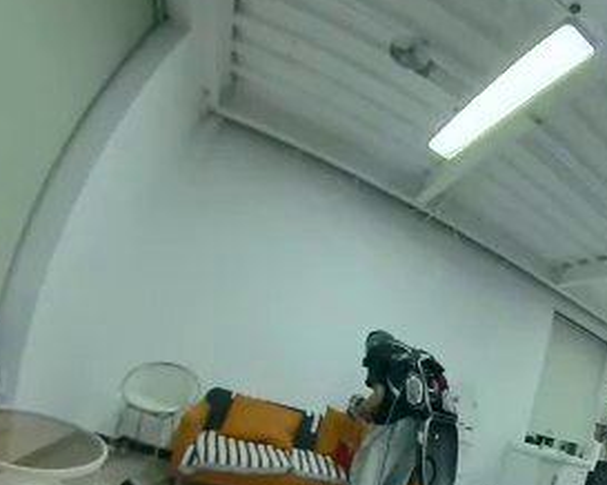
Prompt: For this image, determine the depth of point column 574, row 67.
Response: 116.8 centimeters, roughly.

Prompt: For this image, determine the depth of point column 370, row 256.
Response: 302.3 centimeters, roughly.

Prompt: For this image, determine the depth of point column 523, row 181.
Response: 241.4 centimeters, roughly.

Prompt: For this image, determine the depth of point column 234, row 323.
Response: 270.7 centimeters, roughly.

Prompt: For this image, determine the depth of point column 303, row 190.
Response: 313.2 centimeters, roughly.

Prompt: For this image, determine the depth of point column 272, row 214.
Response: 302.6 centimeters, roughly.

